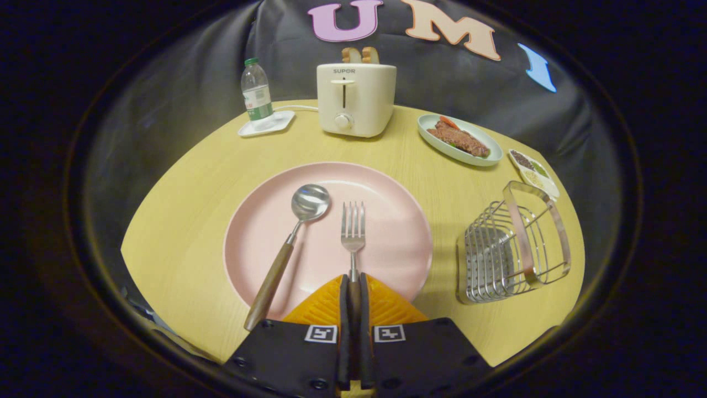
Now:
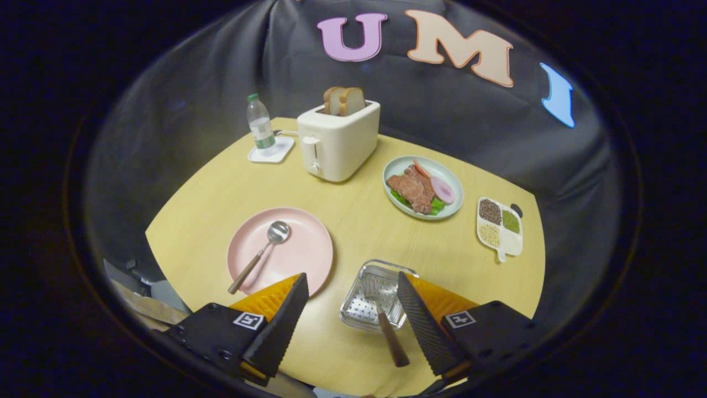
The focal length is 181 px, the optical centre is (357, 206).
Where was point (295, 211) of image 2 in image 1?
[331, 166]
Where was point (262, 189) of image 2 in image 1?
[267, 158]
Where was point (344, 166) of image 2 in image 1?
[378, 117]
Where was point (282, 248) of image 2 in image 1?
[323, 225]
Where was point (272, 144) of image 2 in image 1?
[270, 115]
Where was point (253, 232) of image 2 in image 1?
[266, 210]
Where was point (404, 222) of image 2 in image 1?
[462, 171]
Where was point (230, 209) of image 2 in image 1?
[222, 189]
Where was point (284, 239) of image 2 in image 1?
[322, 210]
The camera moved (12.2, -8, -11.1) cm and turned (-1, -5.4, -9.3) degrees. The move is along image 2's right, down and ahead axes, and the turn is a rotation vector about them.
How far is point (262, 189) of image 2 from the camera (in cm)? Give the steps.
Same point in image 1: (267, 158)
Lens distortion: too large to triangulate
Depth ~ 41.4 cm
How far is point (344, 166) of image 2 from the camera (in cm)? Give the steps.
Same point in image 1: (378, 117)
Lens distortion: too large to triangulate
Depth ~ 38.5 cm
